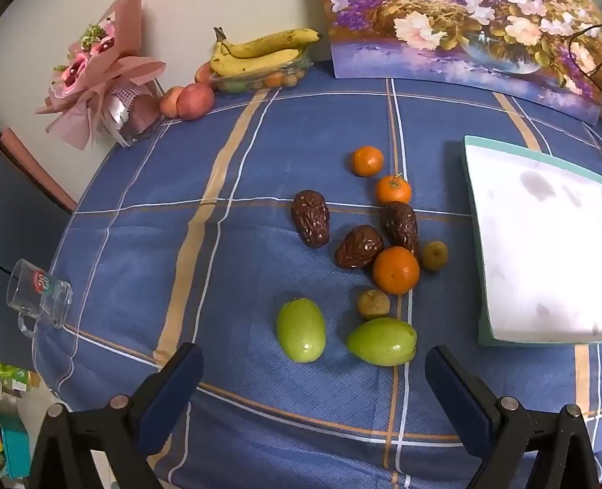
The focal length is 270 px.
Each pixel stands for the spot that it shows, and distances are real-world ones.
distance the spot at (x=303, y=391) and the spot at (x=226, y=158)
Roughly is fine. ~30 centimetres.
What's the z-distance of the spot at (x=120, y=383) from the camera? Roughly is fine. ~22 centimetres.
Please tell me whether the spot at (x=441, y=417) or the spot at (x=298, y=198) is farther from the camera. The spot at (x=298, y=198).
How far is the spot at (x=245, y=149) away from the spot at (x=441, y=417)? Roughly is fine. ~37 centimetres.
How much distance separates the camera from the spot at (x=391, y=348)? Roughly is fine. ~17 centimetres.
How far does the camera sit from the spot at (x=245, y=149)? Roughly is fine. ~34 centimetres.
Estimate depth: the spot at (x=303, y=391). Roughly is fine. ~19 centimetres.
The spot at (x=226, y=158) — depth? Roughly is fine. ~34 centimetres.
